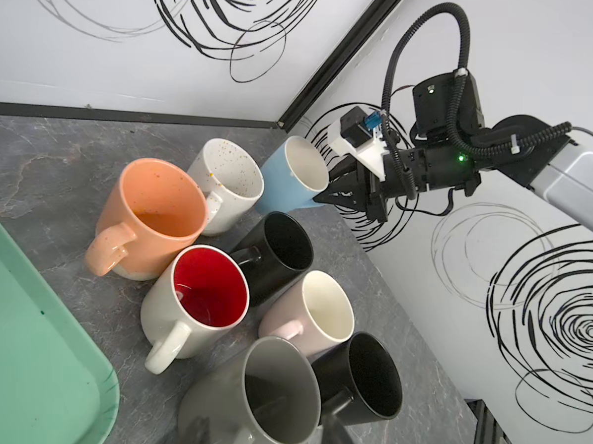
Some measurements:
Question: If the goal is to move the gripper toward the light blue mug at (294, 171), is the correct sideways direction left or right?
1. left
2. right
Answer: 2

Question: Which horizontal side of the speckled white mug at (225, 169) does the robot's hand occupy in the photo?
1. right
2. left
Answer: 1

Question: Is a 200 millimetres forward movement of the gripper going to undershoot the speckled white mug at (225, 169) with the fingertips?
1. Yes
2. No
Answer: 1

